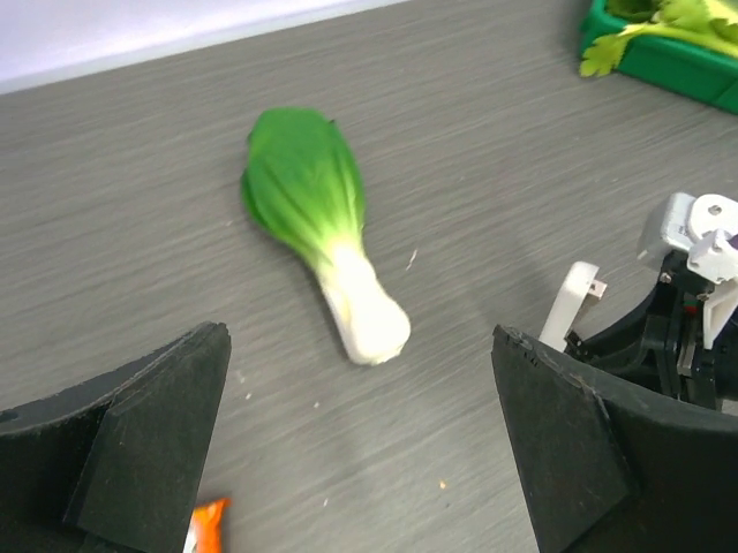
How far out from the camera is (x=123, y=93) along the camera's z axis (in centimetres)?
46.9

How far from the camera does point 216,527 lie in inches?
12.08

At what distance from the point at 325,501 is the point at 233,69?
1.462ft

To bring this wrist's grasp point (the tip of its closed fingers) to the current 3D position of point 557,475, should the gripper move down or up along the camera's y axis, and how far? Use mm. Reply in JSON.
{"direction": "down", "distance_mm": 25}

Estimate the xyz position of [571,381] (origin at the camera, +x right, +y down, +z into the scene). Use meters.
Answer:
(0.042, 0.022, 0.094)

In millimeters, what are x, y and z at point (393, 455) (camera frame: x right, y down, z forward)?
(19, 141, 360)

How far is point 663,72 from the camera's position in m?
0.54

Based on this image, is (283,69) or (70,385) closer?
(70,385)

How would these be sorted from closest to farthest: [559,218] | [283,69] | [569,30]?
[559,218], [283,69], [569,30]

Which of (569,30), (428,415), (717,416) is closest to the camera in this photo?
(717,416)

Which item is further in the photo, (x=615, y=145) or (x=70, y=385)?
(x=615, y=145)

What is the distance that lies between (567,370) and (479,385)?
0.30 meters

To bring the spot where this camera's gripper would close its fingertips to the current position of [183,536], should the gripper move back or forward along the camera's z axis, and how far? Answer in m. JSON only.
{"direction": "back", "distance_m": 0.036}

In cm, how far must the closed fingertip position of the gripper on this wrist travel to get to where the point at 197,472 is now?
6.2

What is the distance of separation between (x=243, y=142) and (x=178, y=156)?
0.215 ft

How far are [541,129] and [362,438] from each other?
390 millimetres

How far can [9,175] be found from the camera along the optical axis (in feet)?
1.37

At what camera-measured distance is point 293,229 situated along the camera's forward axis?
0.37 m

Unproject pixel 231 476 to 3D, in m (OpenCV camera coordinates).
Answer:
(-0.105, 0.150, 0.341)

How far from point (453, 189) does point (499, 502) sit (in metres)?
0.29

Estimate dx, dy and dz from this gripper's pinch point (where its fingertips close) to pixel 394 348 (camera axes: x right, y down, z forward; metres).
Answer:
(0.022, 0.035, 0.197)

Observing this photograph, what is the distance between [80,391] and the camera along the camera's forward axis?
0.292 feet

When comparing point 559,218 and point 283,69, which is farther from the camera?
point 283,69

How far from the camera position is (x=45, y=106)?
0.45 m

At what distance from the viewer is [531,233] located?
457 mm

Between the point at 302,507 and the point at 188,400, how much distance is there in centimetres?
26.4

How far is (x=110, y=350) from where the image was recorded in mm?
367
